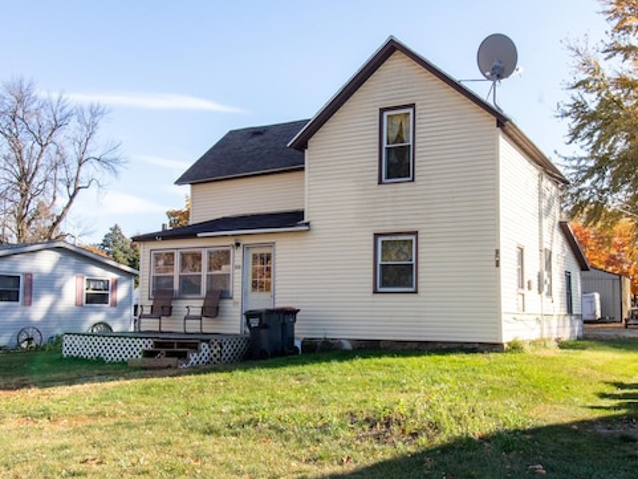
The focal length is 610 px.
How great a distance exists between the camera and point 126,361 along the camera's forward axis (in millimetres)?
14489

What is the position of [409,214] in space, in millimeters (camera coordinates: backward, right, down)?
(-14325, 2147, -599)

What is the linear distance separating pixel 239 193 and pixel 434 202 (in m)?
6.87

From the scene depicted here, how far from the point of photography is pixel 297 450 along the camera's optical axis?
5.78 meters

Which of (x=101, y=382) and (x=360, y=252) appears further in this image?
(x=360, y=252)

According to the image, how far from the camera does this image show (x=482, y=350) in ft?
43.1

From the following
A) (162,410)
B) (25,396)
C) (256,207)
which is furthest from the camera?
(256,207)

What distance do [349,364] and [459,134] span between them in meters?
6.03

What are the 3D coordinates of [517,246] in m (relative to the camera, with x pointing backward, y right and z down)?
(-14.97, 4.99, 0.16)

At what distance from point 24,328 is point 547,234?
18066mm

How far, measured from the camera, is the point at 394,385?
9012 millimetres

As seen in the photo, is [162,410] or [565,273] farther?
[565,273]

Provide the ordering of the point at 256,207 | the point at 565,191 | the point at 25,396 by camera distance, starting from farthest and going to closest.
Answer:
the point at 565,191 > the point at 256,207 > the point at 25,396

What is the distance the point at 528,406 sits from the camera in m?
7.66

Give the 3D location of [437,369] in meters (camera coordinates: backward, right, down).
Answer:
(-10.52, 2.08, 2.29)

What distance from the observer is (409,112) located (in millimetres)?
14649

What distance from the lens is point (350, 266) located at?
14772mm

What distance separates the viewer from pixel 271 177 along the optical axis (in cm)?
1805

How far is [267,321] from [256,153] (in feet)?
24.1

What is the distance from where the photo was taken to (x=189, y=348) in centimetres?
1396

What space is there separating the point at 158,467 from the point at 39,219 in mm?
40940

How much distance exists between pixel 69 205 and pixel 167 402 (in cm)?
3812

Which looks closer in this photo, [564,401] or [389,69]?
[564,401]
